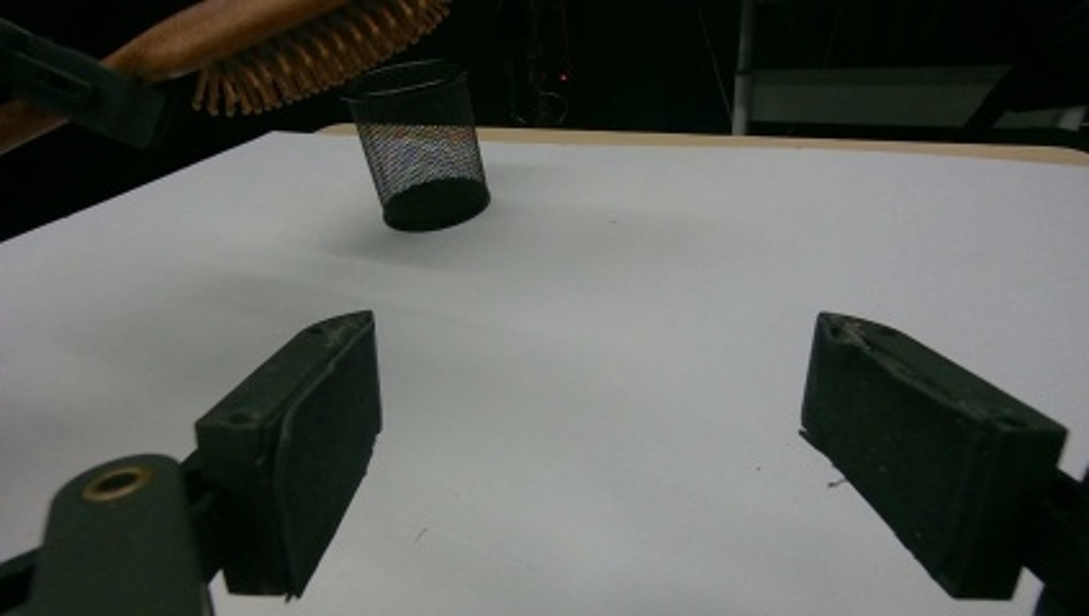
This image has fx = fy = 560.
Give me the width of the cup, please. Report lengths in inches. 3.0 inches
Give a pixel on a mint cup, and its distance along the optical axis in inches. not in view
